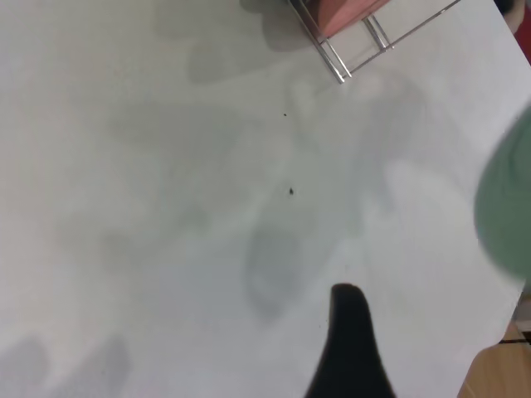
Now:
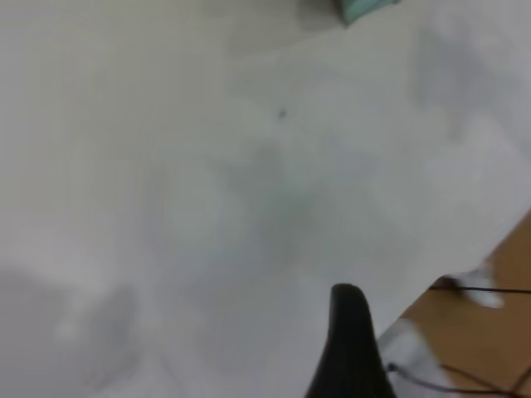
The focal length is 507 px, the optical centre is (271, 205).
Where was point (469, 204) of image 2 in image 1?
[485, 263]
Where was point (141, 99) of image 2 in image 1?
[125, 200]
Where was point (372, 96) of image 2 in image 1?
[377, 158]
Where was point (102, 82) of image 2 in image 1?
[71, 185]
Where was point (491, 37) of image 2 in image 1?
[468, 81]
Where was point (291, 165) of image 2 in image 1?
[310, 254]
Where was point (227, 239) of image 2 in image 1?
[254, 367]
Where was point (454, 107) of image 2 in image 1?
[451, 159]
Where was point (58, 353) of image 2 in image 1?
out of view
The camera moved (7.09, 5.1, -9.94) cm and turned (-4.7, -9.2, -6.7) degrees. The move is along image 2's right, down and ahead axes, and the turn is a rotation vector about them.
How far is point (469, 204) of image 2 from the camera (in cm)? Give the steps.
In image 1: (485, 263)
Lens distortion: small
Without the rotation = (485, 263) rotated by (4.7, 9.2, 6.7) degrees = (580, 256)
Shift in x = 580 - 469 = 111 px
Pixels from centre = 580 - 271 = 309 px
Depth = (focal length * move right - pixels from centre * move ahead) / shift = (507 * 7.09 - 309 * (-9.94)) / 111 = (3594.63 - (-3071.46)) / 111 = 6666.09 / 111 = 60.1 cm
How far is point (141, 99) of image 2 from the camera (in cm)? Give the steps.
In image 1: (125, 200)
Lens distortion: small
Without the rotation = (125, 200) rotated by (4.7, 9.2, 6.7) degrees = (213, 147)
Shift in x = 213 - 141 = 72 px
Pixels from centre = 213 - 271 = -58 px
Depth = (focal length * move right - pixels from centre * move ahead) / shift = (507 * 7.09 - (-58) * (-9.94)) / 72 = (3594.63 - 576.52) / 72 = 3018.11 / 72 = 41.9 cm
